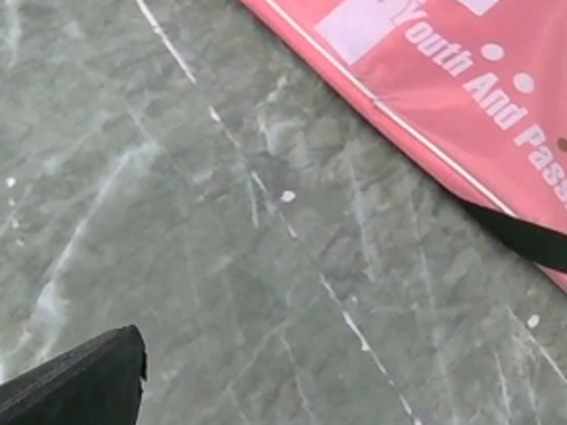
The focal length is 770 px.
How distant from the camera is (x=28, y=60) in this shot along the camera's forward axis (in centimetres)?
39.9

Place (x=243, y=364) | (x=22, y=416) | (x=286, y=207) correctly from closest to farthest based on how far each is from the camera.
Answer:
1. (x=22, y=416)
2. (x=243, y=364)
3. (x=286, y=207)

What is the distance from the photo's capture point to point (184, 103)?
403mm

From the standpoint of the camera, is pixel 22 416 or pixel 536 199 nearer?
pixel 22 416

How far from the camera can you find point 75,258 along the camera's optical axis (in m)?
0.365

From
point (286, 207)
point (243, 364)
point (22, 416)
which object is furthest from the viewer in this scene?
point (286, 207)

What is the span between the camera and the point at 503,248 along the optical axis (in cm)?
40.1

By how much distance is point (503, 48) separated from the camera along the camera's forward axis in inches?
16.01

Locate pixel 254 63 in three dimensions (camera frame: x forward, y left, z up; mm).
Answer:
(419, 14, 78)

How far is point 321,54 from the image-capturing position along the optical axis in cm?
39.9

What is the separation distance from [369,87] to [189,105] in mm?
91

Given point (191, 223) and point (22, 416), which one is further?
point (191, 223)

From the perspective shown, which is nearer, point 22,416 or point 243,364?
point 22,416

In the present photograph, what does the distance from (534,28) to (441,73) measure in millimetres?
65

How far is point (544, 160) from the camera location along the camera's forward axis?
1.258ft

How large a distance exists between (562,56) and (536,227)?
105 millimetres

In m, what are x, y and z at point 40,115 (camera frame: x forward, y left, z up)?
(0.389, 0.114, 0.046)

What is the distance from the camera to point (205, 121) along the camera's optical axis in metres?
0.401

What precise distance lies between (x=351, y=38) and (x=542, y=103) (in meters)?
0.106

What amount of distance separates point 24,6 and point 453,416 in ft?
0.964

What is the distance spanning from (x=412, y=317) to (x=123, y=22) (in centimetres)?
21.1

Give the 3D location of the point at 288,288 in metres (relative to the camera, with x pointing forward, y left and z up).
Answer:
(0.375, -0.003, -0.037)

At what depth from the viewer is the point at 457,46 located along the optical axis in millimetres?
406
